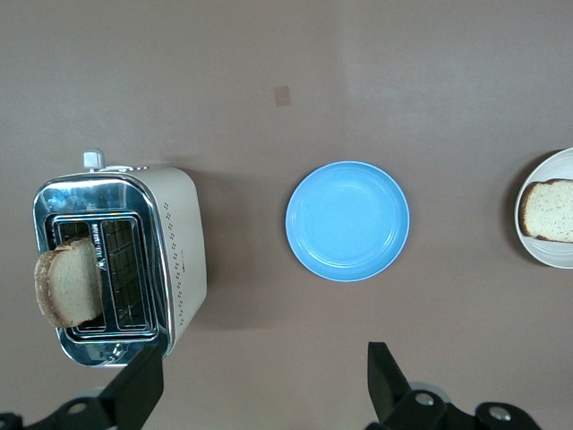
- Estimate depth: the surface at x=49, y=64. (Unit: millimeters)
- 546 mm
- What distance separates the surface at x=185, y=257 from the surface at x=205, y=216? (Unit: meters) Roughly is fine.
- 0.12 m
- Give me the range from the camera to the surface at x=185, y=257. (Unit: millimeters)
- 484 mm
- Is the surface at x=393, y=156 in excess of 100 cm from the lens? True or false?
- False
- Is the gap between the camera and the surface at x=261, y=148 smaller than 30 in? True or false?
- True
